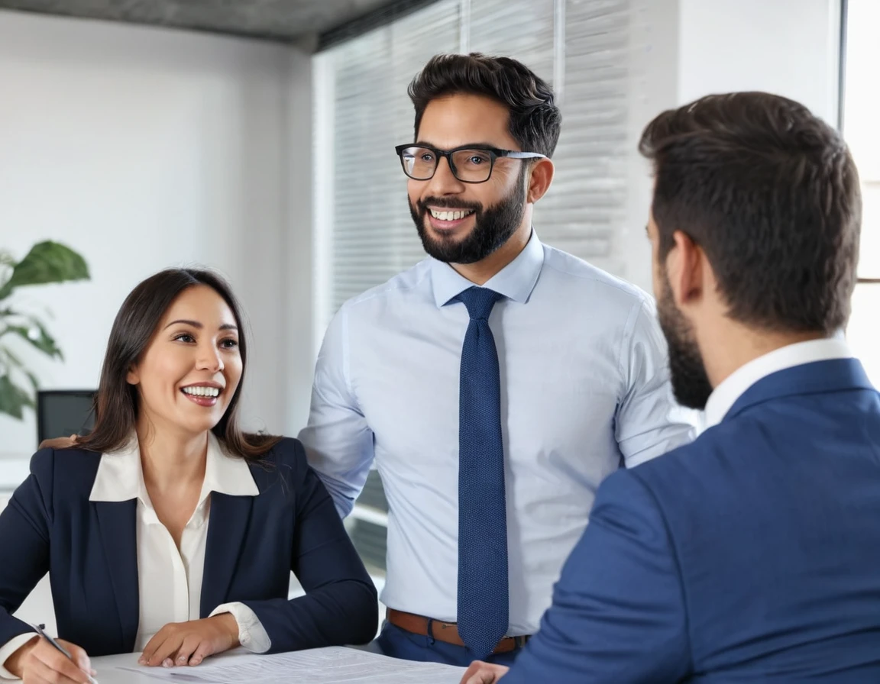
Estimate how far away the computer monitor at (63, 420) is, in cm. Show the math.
Edge pixels: (36, 415), (94, 415)
Actual size ≈ 21.7 cm
Size in the image = 94 − 36 = 58 px
Focal length ≈ 1020 px
Depth = focal length × actual size / size in the image = 1020 × 21.7 / 58 = 381.6 cm
